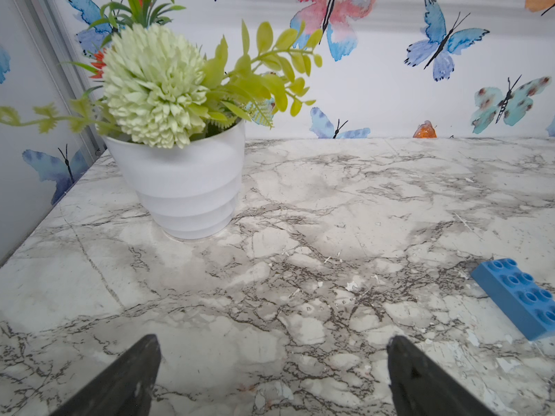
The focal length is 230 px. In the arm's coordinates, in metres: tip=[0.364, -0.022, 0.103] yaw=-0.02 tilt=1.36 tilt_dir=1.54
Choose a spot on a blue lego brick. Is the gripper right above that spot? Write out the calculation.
Blue lego brick: pixel (540, 318)
Where the gripper would land: (267, 411)
Error right in the image ≈ 0.220 m
Error up in the image ≈ 0.052 m
Image right, in the arm's axes = (cos(yaw), sin(yaw)) = (cos(-0.02), sin(-0.02)) = (1.000, -0.020)
Image up, in the arm's axes = (-sin(yaw), cos(yaw)) = (0.020, 1.000)
Move = error right × image right + error up × image up = 0.220 × (1.000, -0.020) + 0.052 × (0.020, 1.000) = (0.221, 0.048) m
Goal = tip + move = (0.364, -0.022) + (0.221, 0.048) = (0.585, 0.026) m
Distance to move = √(0.221² + 0.048²) = 0.226 m
Lined up (within 0.02 m)? 0.226 ≥ 0.02, so no
